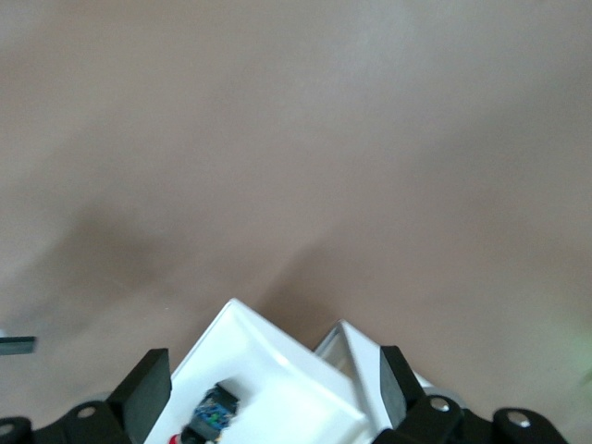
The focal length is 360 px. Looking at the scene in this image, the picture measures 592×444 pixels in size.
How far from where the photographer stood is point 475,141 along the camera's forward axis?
0.49 m

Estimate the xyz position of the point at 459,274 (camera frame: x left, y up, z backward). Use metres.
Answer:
(-0.236, -0.075, -0.523)

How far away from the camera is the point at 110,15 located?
453 mm

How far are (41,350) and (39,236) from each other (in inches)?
6.91

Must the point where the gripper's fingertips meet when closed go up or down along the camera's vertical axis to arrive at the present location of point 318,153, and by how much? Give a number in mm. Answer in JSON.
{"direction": "up", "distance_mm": 156}

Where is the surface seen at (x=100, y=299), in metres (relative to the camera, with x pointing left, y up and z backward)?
(0.289, -0.111, -0.519)

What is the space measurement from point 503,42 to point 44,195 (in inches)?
25.75

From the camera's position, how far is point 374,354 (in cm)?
47.2

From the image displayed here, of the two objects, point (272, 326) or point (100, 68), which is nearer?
point (272, 326)

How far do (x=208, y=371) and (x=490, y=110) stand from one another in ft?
1.58

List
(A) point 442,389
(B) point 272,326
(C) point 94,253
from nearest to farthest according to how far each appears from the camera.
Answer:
1. (B) point 272,326
2. (C) point 94,253
3. (A) point 442,389

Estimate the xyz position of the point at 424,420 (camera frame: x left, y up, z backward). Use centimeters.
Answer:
(-3.4, -5.4, -9.7)

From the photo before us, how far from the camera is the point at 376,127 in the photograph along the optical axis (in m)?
0.48

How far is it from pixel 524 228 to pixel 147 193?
53.9 centimetres

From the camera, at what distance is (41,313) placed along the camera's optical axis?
522 millimetres

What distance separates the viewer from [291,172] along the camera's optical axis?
19.38 inches

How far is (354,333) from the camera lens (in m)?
0.51

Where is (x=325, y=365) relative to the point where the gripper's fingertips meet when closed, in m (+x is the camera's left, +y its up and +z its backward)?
(-0.038, -0.084, -0.197)

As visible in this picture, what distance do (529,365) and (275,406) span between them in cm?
42.0

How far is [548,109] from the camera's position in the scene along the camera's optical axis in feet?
1.59

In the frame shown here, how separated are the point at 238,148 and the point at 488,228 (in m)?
0.37

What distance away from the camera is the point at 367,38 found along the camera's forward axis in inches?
18.24

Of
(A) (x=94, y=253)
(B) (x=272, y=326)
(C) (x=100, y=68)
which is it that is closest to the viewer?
(B) (x=272, y=326)

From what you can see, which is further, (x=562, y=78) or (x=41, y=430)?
(x=562, y=78)

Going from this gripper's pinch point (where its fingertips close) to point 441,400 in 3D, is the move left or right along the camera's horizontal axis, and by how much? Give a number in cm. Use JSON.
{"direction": "right", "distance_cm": 5.3}

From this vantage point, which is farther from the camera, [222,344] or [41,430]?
[222,344]

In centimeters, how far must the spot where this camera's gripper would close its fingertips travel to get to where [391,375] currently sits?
5.7
